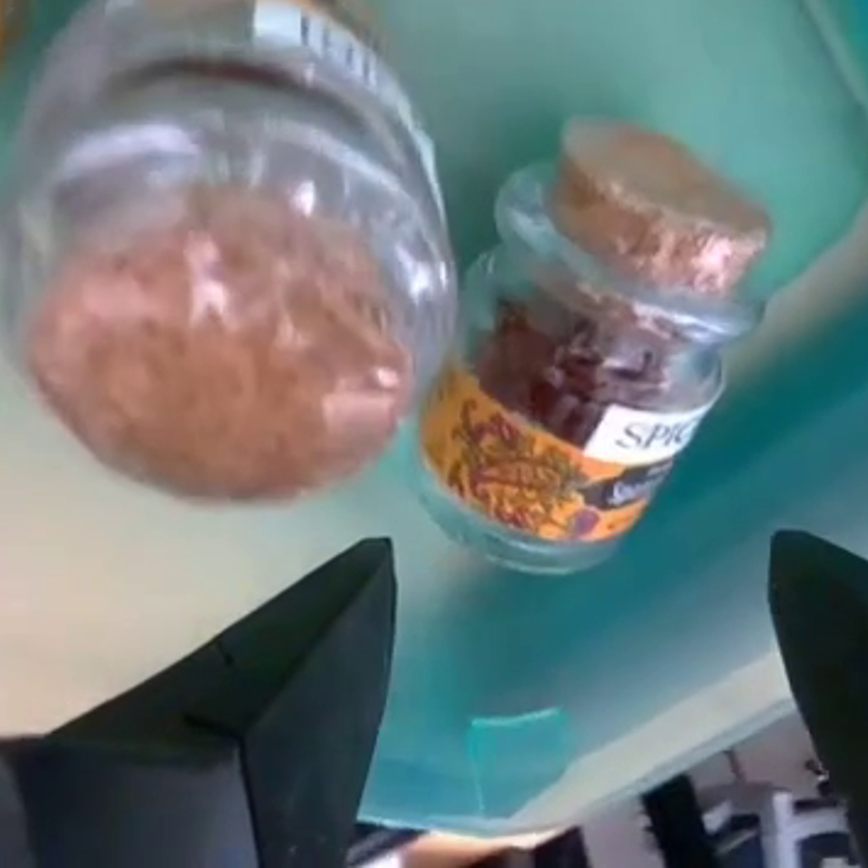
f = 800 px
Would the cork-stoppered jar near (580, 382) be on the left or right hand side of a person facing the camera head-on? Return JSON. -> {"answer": "left"}
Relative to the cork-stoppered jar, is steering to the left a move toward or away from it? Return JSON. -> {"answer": "away from"}
